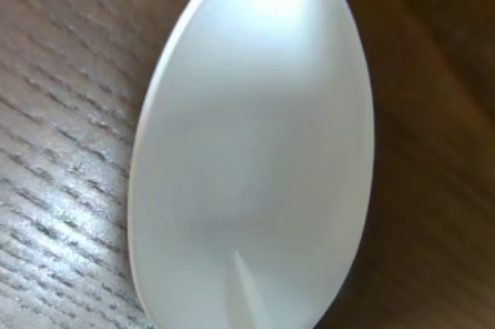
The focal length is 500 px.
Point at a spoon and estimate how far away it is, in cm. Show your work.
Position in the image: (251, 176)
Edge pixels: (129, 215), (354, 253)
Apparent size = √((354 - 129)² + (253 - 215)²) = 228 px
True size ≈ 4.0 cm
Distance = focal length · true size / apparent size = 500 · 4.0 / 228 = 8.8 cm
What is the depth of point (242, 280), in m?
0.09
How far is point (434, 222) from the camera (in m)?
0.09
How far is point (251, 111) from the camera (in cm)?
7.9
